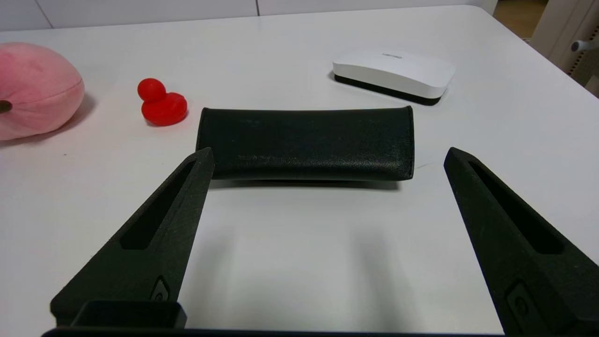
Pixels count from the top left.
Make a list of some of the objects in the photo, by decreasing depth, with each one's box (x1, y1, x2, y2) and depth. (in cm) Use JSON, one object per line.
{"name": "white computer mouse", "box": [333, 50, 455, 105], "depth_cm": 31.3}
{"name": "red rubber duck", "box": [137, 78, 187, 126], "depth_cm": 31.1}
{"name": "pink plush toy", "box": [0, 43, 84, 140], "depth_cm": 29.2}
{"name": "black leather glasses case", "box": [197, 106, 414, 181], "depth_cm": 22.6}

